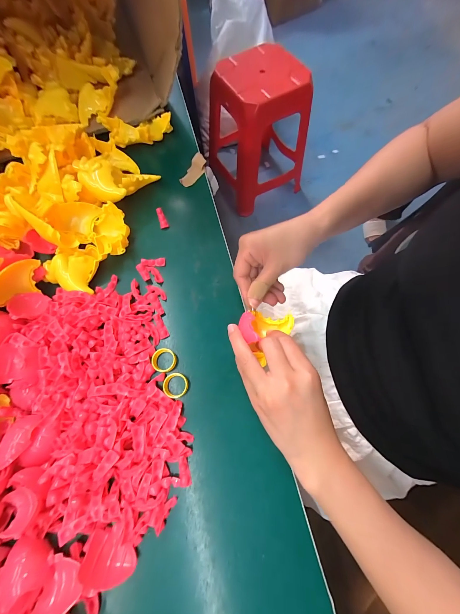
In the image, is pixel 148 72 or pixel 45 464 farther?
pixel 148 72

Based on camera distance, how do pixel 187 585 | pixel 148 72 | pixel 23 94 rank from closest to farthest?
1. pixel 187 585
2. pixel 23 94
3. pixel 148 72

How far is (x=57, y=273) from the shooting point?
28.6 cm

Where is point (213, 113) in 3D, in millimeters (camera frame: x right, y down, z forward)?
(-63, -761, 922)

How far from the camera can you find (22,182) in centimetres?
31.3

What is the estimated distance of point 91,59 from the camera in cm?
38.9

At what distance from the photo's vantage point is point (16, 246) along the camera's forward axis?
29.5 centimetres

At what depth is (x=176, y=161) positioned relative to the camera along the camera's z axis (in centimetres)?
37.3

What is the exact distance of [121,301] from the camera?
0.287 meters

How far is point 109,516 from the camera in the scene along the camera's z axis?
215 millimetres

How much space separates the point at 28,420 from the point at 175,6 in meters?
0.485

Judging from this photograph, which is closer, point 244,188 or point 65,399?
point 65,399

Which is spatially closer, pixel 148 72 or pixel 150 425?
pixel 150 425

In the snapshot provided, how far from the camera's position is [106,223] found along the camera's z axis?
309 millimetres

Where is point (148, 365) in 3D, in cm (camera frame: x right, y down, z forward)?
(-9.0, 6.5, 26.0)

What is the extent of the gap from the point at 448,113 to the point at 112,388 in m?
0.490

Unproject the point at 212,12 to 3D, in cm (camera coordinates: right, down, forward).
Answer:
(-8.5, -142.9, 113.6)

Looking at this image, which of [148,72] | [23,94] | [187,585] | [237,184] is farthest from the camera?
[237,184]

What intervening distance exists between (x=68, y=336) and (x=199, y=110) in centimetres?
141.3

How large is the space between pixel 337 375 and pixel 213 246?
0.770 ft

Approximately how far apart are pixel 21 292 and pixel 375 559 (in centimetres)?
44.4

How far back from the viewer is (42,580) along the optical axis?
19.7cm

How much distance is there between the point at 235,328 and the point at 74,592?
25.5 cm
